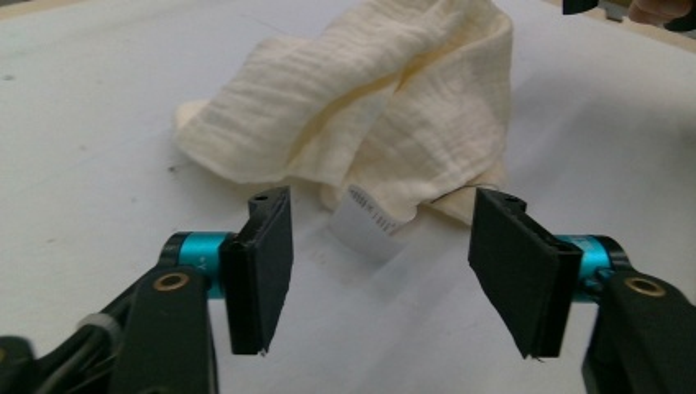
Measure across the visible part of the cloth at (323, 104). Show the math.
Actual span ~ 16.5 cm
Edges: (212, 99), (507, 113)
Apparent span = sqrt((507 - 212)**2 + (113 - 99)**2) = 295 px
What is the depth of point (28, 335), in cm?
14.2
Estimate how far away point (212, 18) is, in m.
0.335
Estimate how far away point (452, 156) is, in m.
0.180
